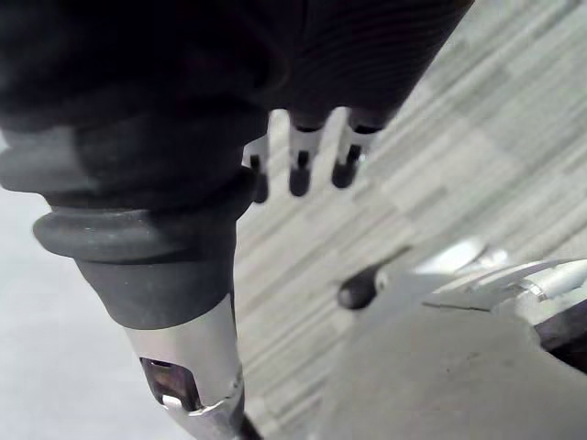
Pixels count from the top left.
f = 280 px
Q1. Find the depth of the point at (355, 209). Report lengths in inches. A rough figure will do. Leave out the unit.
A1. 22

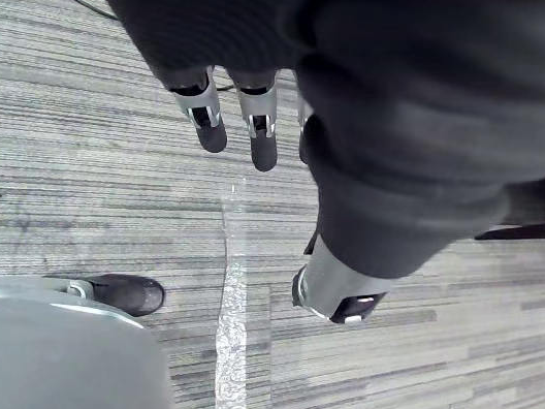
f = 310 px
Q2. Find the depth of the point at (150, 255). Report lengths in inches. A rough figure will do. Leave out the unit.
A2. 23

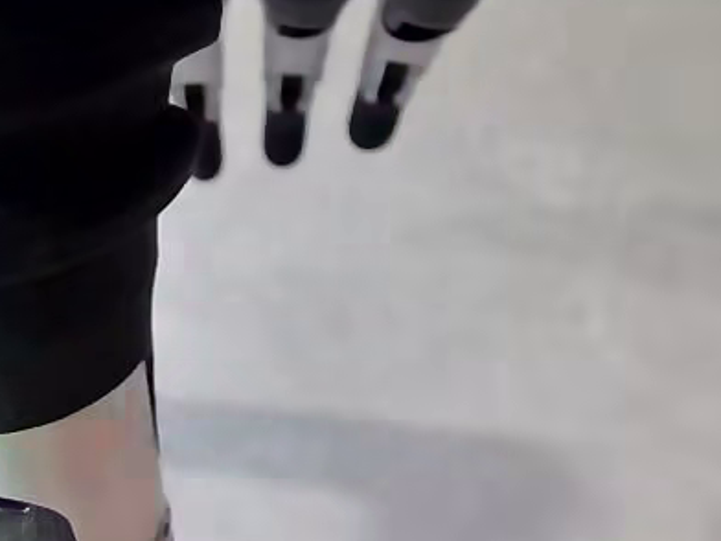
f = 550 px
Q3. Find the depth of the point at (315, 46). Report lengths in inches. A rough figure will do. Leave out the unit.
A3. 5

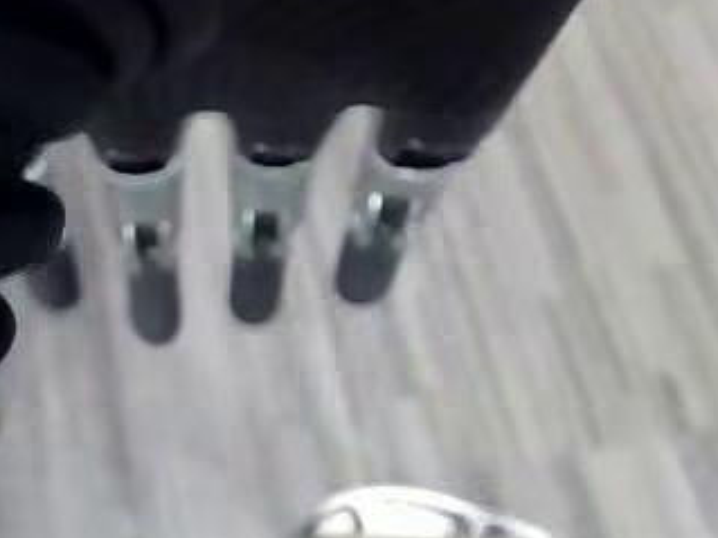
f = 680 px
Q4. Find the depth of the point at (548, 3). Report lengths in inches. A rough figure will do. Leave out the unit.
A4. 4

